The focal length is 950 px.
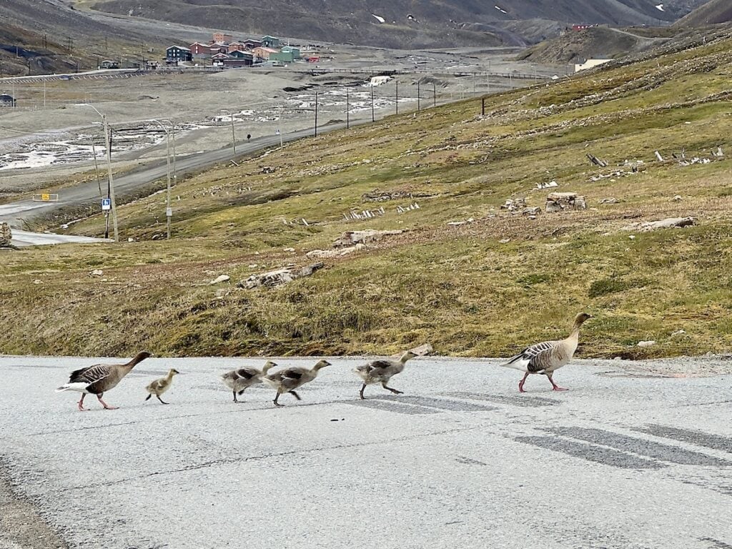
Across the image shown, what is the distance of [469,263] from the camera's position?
41.7 metres

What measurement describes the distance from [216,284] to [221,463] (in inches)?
1305

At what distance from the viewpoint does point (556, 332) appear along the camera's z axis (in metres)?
29.7

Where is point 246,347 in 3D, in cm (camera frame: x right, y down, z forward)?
(-460, 279, 3638)

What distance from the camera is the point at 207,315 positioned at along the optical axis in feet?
132

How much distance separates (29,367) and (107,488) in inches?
853

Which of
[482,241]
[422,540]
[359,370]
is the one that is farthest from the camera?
[482,241]

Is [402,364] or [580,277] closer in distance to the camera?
[402,364]

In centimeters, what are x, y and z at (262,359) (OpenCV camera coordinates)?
(-357, 295, 3269)

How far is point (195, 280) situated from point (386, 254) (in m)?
10.5

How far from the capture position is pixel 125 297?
4709 centimetres

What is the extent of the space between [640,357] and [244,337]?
55.6 feet

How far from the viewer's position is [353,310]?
121ft

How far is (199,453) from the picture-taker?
1520 cm

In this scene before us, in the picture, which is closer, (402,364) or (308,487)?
(308,487)

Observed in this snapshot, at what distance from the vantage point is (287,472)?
543 inches

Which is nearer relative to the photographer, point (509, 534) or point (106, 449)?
point (509, 534)

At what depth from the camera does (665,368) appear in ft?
76.4

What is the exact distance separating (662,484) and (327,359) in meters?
19.0

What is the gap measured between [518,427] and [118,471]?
22.1 ft

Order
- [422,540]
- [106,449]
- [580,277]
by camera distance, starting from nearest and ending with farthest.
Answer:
[422,540]
[106,449]
[580,277]

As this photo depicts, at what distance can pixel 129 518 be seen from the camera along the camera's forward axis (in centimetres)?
1173

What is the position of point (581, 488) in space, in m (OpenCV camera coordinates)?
(2.82, 2.80, 12.36)
